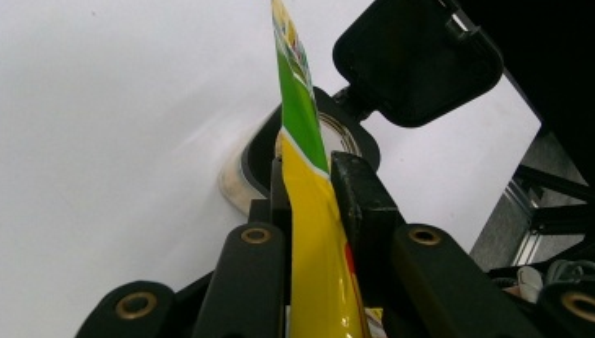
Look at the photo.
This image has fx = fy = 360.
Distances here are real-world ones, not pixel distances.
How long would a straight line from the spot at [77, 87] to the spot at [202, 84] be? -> Close to 0.087 m.
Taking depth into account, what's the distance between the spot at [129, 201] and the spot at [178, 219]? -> My estimate is 0.035 m.
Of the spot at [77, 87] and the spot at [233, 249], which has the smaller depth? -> The spot at [233, 249] sits closer.
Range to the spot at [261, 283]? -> 0.062 m from the camera.
